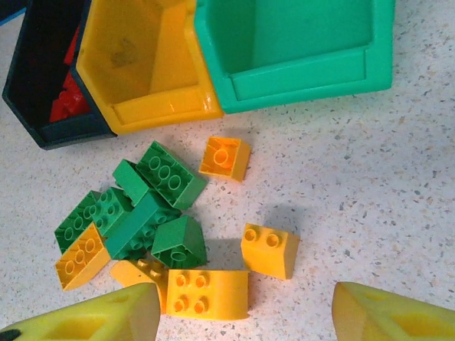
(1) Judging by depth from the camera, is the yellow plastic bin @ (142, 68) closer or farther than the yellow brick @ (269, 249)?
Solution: farther
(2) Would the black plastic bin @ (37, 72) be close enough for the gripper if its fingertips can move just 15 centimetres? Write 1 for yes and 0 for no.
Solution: 0
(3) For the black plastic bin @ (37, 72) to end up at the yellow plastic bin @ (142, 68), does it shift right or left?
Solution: right
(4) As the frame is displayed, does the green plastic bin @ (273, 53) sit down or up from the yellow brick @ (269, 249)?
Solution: up
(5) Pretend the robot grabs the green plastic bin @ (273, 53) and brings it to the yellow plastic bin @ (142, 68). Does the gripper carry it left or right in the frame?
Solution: left
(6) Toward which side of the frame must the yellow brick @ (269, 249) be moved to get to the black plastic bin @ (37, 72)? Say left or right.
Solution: left
